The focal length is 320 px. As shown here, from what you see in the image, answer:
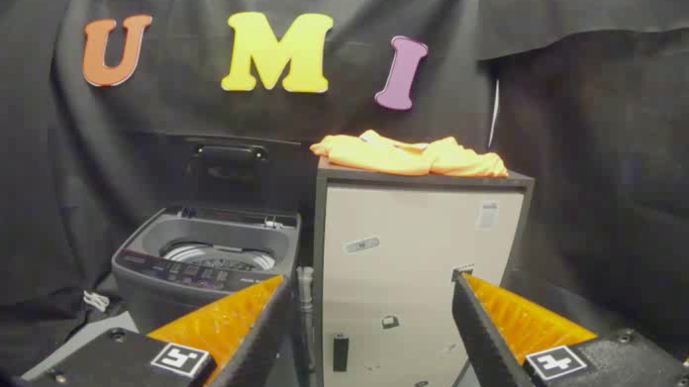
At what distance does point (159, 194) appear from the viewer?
1.078m

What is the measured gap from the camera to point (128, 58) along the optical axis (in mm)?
872

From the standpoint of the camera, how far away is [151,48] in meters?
0.879

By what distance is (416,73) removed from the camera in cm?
103.4

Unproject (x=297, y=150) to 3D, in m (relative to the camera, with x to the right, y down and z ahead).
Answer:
(-0.164, -0.165, 1.085)

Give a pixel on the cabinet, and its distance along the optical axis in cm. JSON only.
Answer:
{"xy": [411, 292], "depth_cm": 57.9}

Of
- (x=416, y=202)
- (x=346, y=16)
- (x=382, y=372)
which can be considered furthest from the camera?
(x=346, y=16)

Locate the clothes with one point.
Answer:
(411, 156)

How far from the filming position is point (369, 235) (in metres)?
0.528

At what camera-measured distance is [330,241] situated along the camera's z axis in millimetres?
527

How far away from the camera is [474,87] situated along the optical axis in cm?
106.1

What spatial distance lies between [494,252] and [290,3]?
3.463ft

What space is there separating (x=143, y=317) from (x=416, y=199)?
2.015 ft

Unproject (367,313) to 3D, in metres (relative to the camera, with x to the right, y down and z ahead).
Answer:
(0.039, 0.272, 0.585)

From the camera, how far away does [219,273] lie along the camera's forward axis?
560 mm

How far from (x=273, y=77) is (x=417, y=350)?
1.008 metres

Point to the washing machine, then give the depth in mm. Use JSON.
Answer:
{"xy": [203, 270], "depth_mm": 558}

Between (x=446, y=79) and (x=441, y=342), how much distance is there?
0.980 m

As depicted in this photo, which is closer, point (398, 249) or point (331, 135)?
point (398, 249)

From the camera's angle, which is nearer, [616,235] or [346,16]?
[616,235]
